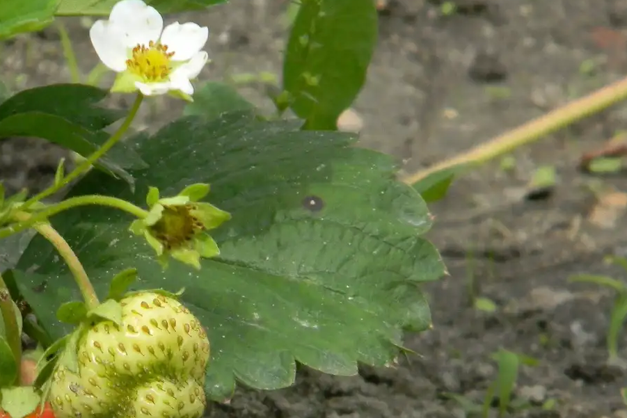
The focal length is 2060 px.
Could you tell me how far apart the point at 554,406 and the green strawberry leaf seen at 271,257 really are in cm? Digits only.
Answer:
10.1
Could you tell me how far apart the point at 164,404 and the point at 136,357 really are in cm? Digits only.
Answer:
0.9
What's the range from the camera to the green strawberry leaf seen at 271,257 in cm? Digits only.
Answer:
36.9
Need depth of the point at 323,307 from the camera. Measure in cm. Digits only.
Answer:
36.1
Where along the depth axis is the point at 554,406, counting from the camera in cm? Digits only.
Answer:
43.9
Looking at this photo, what's the depth of the point at 164,404 in cm? Digits only.
Answer:
32.6
Quick one: depth of the point at 136,357 in cm? Digits only.
Answer:
32.4
